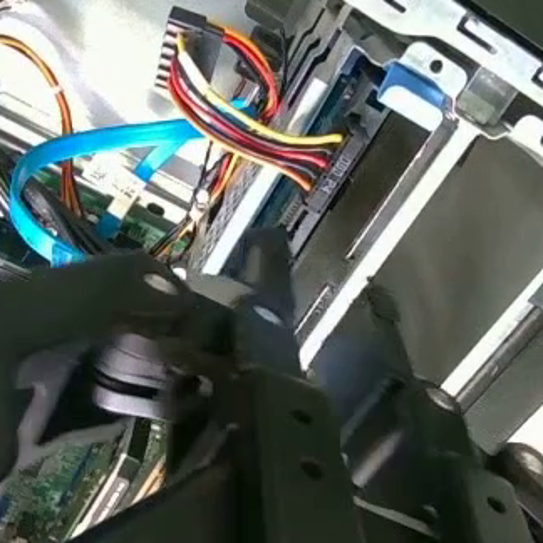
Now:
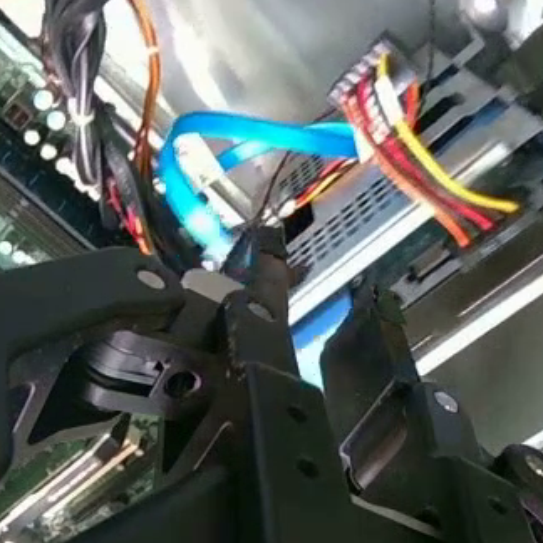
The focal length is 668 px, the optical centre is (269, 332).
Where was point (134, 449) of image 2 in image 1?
hidden
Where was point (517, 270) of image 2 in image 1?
[385, 197]
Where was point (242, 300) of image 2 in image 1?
on the gripper
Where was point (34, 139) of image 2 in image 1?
out of view
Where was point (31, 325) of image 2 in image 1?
on the gripper
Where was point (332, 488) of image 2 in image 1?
on the gripper
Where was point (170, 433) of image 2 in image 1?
on the gripper
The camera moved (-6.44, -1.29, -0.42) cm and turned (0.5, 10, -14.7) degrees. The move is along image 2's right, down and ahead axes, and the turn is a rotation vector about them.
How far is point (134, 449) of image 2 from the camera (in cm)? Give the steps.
Match in image 1: hidden, so can't triangulate
Estimated depth ≈ 39.0 cm
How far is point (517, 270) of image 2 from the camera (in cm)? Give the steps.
Match in image 1: (385, 197)
Lens distortion: small
Without the rotation = (385, 197) rotated by (-0.5, -10, 14.7) degrees = (297, 224)
Parallax in x = 297 − 517 = -220 px
Pixels from centre = 297 − 269 = 28 px
Depth = (focal length × move right − pixels from centre × move ahead) / parallax = (668 × (-6.44) − 28 × (-0.42)) / (-220) = (-4301.92 − (-11.76)) / (-220) = -4290.16 / (-220) = 19.5 cm
